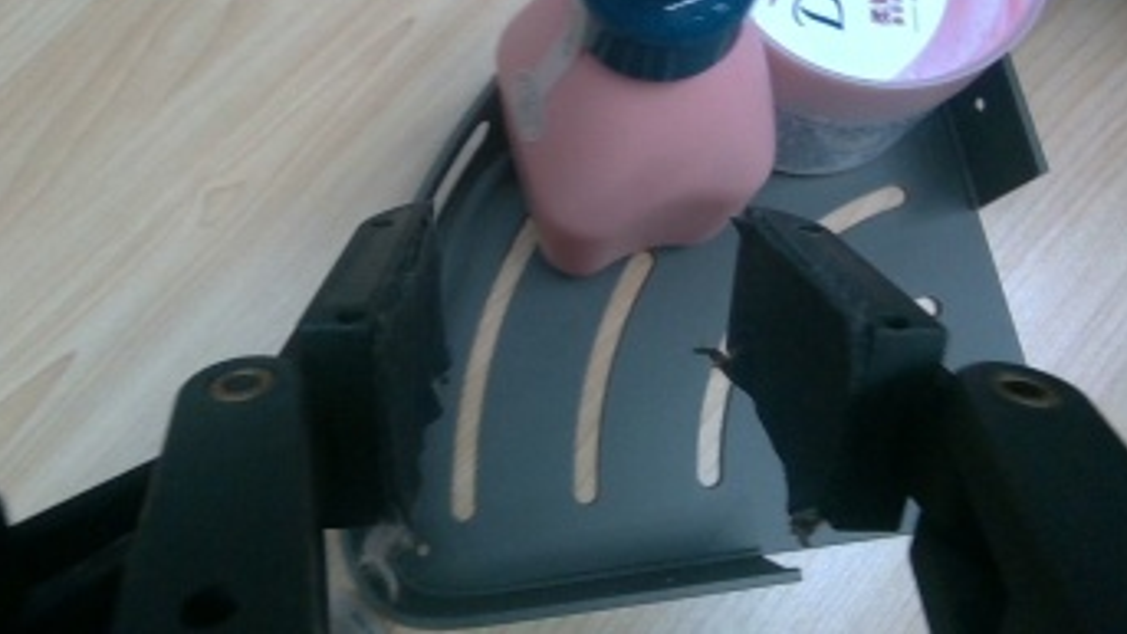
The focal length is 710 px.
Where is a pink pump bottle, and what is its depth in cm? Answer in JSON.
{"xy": [632, 50], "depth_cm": 13.9}
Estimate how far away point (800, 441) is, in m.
0.085
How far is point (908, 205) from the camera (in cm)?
25.1
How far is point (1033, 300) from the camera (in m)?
0.242
